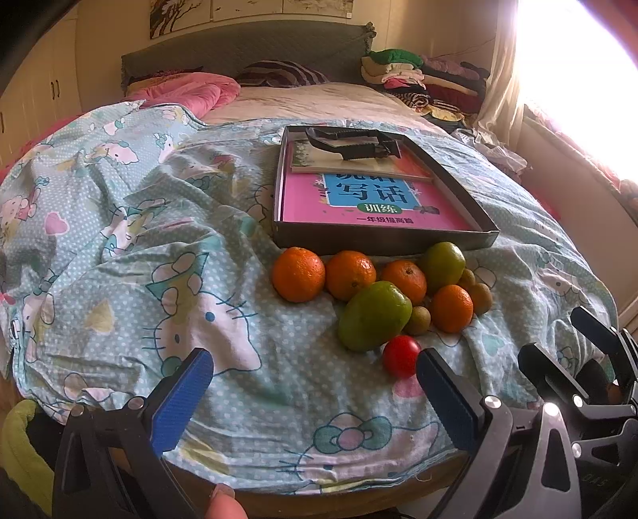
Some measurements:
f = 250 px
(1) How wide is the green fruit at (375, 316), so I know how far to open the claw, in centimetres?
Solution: 5.2 centimetres, roughly.
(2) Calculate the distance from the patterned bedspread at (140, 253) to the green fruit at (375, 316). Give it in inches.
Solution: Looks like 8.0 inches.
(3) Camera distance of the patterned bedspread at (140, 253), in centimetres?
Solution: I'd estimate 17.7 centimetres.
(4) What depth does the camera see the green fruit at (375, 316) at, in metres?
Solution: It's roughly 0.150 metres from the lens.
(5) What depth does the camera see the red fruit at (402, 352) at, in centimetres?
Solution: That's 14.4 centimetres.
